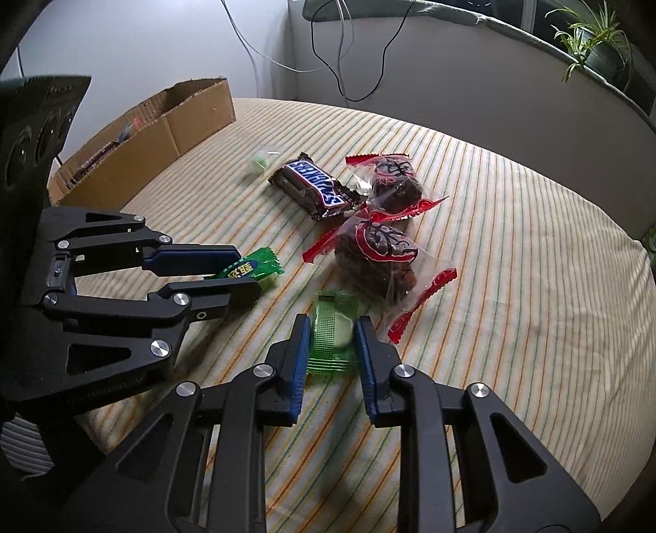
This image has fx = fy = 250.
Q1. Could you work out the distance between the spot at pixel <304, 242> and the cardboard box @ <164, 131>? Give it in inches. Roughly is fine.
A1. 8 in.

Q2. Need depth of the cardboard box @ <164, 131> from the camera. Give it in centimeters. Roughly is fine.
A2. 20 cm.

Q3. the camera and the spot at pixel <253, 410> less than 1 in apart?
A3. No.

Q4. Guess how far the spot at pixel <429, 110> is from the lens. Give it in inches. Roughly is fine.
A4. 20 in.

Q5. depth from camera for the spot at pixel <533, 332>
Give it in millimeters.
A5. 116 mm.

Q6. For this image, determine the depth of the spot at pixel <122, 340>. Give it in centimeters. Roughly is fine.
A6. 6 cm.

